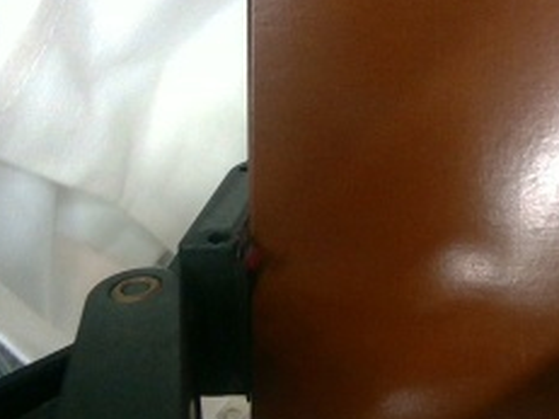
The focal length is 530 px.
I'd like the distance from the camera to pixel (x=308, y=381).
A) 50 cm
B) 8 cm
C) 27 cm
D) 15 cm
Answer:
B
From where this photo was taken, how far away is pixel (x=339, y=391)?
A) 4 cm
B) 2 cm
C) 16 cm
D) 8 cm
Answer:
D
Tell me the distance from the viewpoint to pixel (x=410, y=119).
A) 8 cm
B) 18 cm
C) 5 cm
D) 12 cm
Answer:
A
What's the distance from my viewpoint to pixel (x=439, y=83)?
A) 7 cm
B) 4 cm
Answer:
A
Check whether the distance from the camera to pixel (x=3, y=316) is below 5 cm.
A) Yes
B) No
Answer:
B
